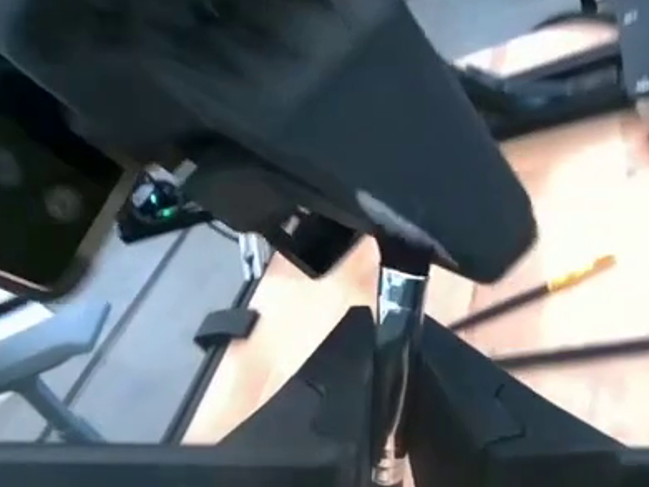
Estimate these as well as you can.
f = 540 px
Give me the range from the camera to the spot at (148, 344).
214.5 centimeters
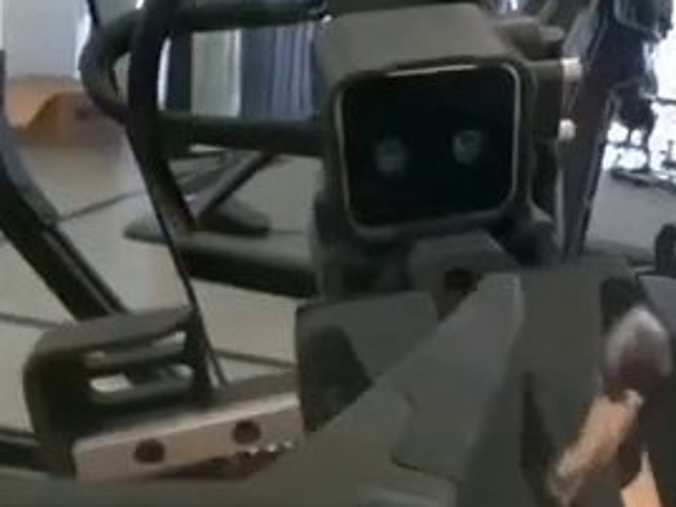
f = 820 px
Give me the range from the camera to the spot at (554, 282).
17.5 centimeters
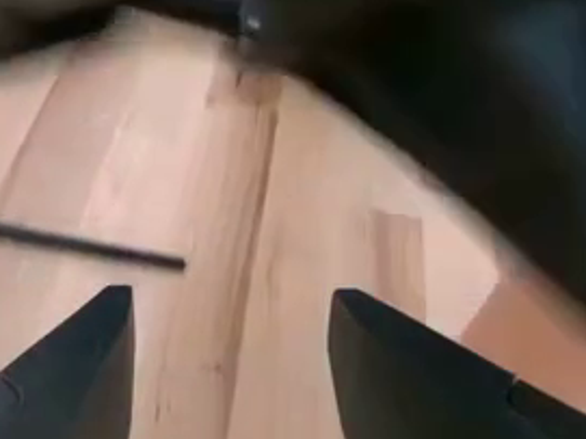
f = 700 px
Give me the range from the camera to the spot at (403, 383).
8.2 centimeters
